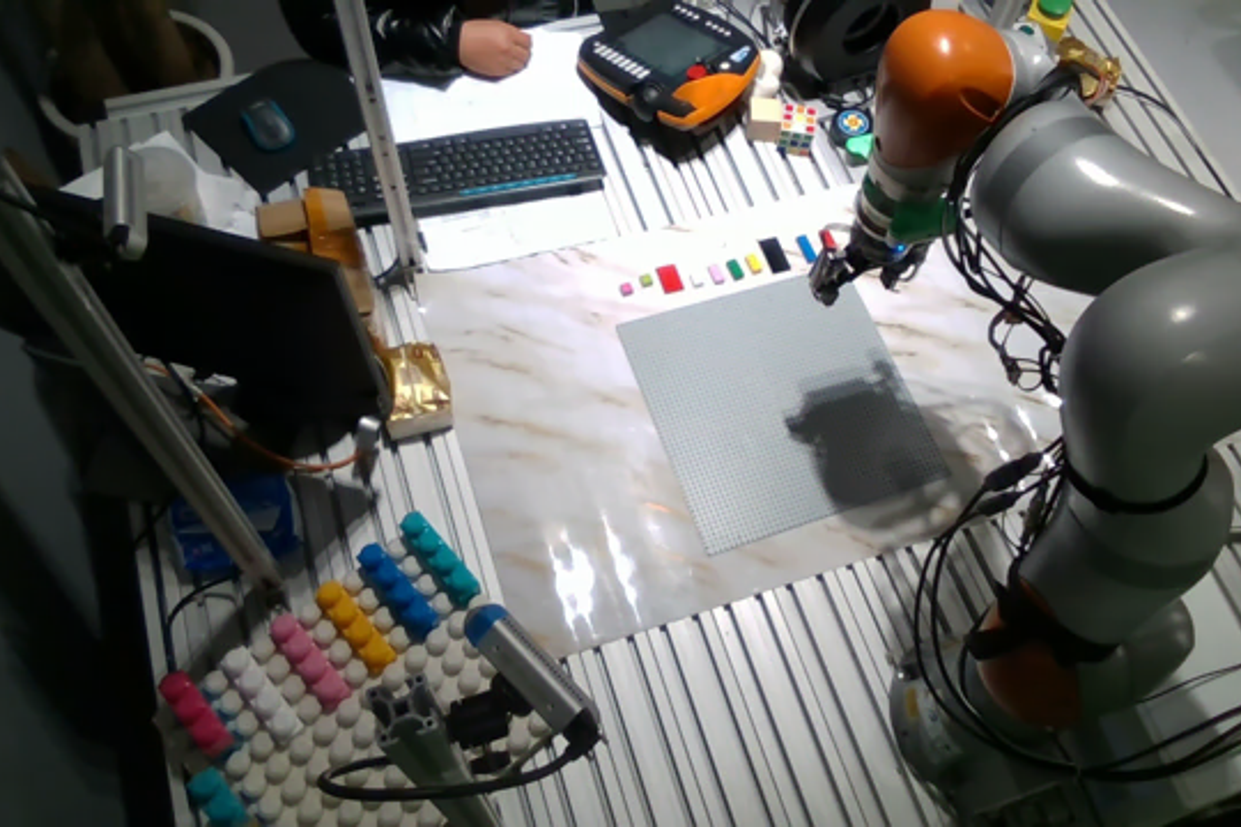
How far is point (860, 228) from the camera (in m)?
1.203
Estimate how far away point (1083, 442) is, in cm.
77.5
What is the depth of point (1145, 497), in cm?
78.3
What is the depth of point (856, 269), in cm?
125.9
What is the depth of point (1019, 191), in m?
0.848
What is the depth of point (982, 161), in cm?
89.1
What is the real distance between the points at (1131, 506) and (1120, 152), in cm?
27.9
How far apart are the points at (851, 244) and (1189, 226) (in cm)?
48.9
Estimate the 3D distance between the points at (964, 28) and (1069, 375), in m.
0.381
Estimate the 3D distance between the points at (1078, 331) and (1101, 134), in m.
0.199
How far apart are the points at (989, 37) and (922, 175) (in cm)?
14.9
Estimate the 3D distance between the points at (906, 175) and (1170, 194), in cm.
31.8
